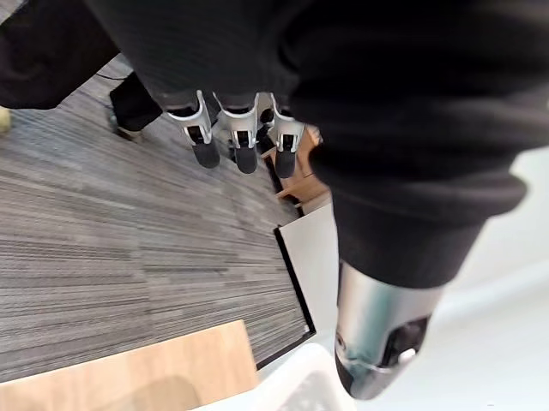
> What's the range from the camera to the surface at 99,258? Reply in plain English.
The picture puts the surface at 99,258 at a depth of 800mm.
> Estimate how far from the lens the surface at 99,243 is. Reply in plain English.
The surface at 99,243 has a depth from the camera of 814mm.
> Which has the lower depth value, the surface at 138,317 or the surface at 352,252? Reply in plain English.
Measured from the camera, the closer of the surface at 138,317 and the surface at 352,252 is the surface at 352,252.
